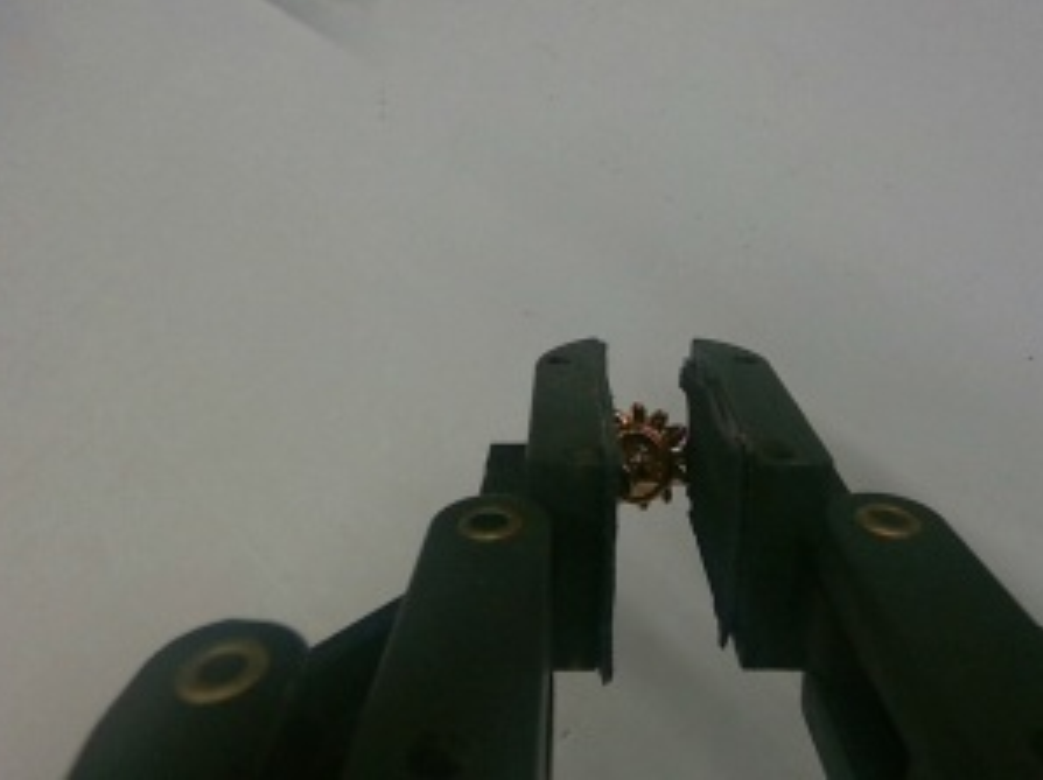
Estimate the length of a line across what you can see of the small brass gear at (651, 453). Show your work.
Real size: about 1.2 cm
Endpoints: (651, 414), (651, 501)
Size in the image = 501 - 414 = 87 px
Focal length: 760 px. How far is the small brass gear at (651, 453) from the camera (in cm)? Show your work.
Distance = focal length * real size / size in the image = 760 * 1.2 / 87 = 10.5 cm
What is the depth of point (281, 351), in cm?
17.6
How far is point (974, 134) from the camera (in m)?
0.181
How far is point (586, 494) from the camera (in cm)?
7.6
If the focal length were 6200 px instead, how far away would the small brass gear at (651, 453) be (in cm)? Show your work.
Distance = focal length * real size / size in the image = 6200 * 1.2 / 87 = 85.5 cm
